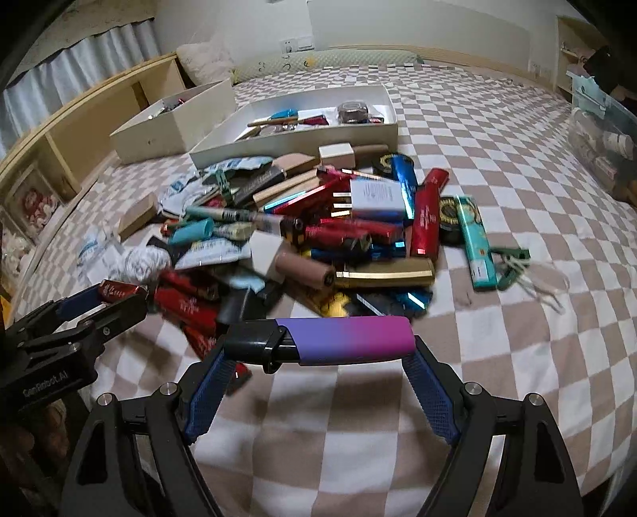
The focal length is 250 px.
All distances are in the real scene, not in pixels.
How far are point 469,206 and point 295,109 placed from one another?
1.546ft

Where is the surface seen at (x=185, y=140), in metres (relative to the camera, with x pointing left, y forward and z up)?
(0.312, 0.441, 0.307)

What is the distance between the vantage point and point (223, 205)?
0.25 metres

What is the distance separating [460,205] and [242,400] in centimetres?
21.9

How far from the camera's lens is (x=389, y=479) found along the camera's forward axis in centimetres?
9.3

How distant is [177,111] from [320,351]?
1.887 ft

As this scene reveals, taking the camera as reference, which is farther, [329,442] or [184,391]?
[329,442]

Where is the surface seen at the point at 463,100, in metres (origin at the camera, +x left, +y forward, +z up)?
(-0.370, 0.437, 0.452)

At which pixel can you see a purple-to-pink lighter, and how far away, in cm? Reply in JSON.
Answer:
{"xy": [318, 340], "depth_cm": 9.6}

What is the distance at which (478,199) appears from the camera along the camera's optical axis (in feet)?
0.70

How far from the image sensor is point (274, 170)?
0.852ft

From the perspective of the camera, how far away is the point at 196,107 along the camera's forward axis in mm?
431

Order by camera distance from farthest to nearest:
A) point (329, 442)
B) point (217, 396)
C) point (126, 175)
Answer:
point (126, 175)
point (329, 442)
point (217, 396)

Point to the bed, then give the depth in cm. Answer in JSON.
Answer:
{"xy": [518, 357], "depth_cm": 11.7}

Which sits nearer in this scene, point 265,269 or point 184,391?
point 184,391

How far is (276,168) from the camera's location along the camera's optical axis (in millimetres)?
260

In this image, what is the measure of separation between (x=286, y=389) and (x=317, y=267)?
79 mm

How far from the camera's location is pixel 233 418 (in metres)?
0.13

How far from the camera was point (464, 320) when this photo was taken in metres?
0.15
